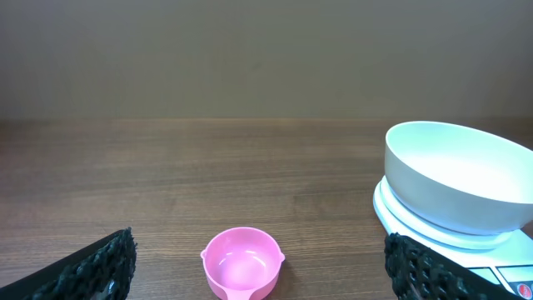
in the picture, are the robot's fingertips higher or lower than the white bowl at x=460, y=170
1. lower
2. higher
1. lower

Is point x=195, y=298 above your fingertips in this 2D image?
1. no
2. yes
1. no

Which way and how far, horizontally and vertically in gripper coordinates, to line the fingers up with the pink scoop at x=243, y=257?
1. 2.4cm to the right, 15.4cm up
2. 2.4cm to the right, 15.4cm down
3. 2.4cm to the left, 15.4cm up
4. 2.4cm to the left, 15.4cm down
4. 2.4cm to the left, 15.4cm down

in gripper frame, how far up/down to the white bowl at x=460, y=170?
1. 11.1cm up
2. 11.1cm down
2. 11.1cm down

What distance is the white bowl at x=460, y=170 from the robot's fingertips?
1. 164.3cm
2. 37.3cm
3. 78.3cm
2. 37.3cm

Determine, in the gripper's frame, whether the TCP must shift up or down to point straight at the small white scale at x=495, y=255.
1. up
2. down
2. down

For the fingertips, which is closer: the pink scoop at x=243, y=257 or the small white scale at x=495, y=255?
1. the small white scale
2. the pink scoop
2. the pink scoop

